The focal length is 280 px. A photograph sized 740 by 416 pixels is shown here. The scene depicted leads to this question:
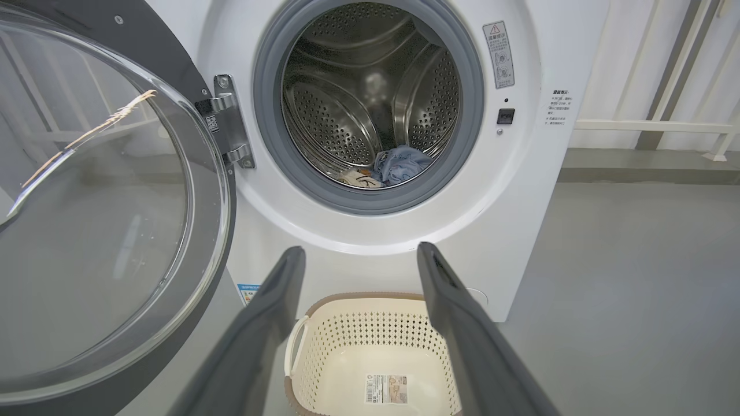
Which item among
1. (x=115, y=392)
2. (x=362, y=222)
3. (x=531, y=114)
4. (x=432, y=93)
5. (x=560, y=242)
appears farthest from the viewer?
(x=560, y=242)

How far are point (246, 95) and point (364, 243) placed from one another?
29.7cm

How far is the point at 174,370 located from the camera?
53.0cm

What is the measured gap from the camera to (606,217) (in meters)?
0.92

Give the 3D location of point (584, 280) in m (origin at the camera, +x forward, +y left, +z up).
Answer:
(0.686, -0.541, -0.195)

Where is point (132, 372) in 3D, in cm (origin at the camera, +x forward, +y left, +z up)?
(27.4, 24.0, -17.3)

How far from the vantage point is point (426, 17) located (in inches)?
12.66

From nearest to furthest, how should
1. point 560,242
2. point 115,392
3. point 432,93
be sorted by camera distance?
point 115,392 → point 432,93 → point 560,242

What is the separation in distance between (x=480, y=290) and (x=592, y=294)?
346mm

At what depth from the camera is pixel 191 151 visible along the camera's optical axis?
0.28m

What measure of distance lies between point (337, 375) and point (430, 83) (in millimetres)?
627

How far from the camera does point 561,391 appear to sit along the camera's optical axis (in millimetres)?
469

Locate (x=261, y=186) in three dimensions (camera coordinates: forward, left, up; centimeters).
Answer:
(44.8, 17.1, 2.6)

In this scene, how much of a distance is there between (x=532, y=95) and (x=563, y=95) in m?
0.04

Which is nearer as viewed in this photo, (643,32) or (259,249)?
(259,249)

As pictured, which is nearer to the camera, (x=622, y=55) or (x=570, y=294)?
(x=570, y=294)

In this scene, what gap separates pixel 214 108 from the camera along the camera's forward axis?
0.35 meters

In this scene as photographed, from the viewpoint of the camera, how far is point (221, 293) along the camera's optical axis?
0.69 m

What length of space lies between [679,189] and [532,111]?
1261mm

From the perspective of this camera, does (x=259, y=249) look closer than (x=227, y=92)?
No

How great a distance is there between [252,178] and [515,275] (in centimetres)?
48.3

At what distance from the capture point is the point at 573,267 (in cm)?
72.6

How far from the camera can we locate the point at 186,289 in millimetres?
269
